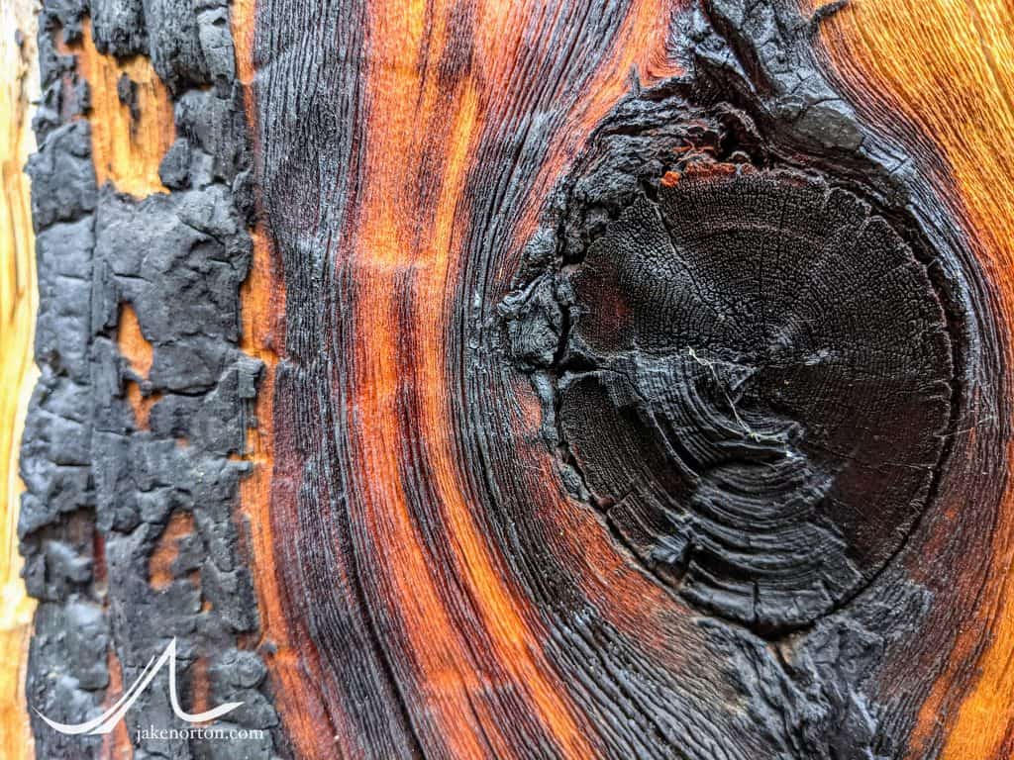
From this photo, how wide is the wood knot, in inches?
~2.6 in

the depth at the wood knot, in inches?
~4.8 in

